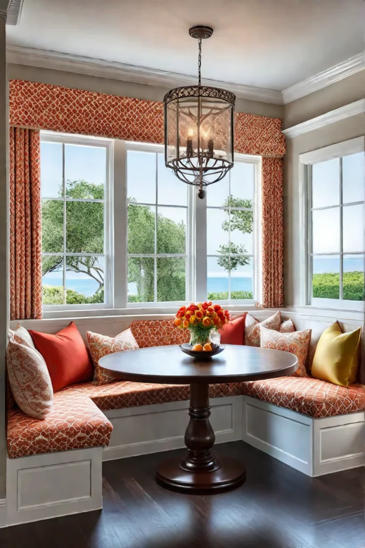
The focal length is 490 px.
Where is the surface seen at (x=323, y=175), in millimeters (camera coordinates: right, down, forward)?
(1285, -893, 4484)

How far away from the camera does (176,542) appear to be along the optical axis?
242 cm

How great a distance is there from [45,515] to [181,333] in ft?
6.52

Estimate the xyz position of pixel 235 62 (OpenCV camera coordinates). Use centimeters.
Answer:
(44, -174, 405)

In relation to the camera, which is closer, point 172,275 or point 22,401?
point 22,401

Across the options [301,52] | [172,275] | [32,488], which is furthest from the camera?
[172,275]

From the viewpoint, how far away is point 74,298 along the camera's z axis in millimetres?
4160

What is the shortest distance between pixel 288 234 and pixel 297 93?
4.37ft

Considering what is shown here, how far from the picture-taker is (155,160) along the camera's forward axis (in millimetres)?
4512

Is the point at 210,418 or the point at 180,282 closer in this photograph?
the point at 210,418

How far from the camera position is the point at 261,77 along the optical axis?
4391 millimetres

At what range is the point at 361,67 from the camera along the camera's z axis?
12.8 feet

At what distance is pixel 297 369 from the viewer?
3.89 meters

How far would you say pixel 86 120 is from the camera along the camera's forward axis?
4.05 metres

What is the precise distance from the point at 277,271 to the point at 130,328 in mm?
1626

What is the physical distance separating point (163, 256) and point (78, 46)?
1860 mm

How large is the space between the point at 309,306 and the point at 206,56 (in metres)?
2.35

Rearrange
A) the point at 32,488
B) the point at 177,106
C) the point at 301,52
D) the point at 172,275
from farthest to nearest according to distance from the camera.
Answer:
the point at 172,275, the point at 301,52, the point at 177,106, the point at 32,488

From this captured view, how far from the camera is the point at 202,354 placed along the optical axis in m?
3.17

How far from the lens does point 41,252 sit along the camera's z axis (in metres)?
3.91

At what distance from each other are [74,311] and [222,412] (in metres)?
1.45

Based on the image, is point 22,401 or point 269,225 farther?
point 269,225

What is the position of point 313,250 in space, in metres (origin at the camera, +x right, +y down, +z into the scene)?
(1.23, -0.22, 4.62)
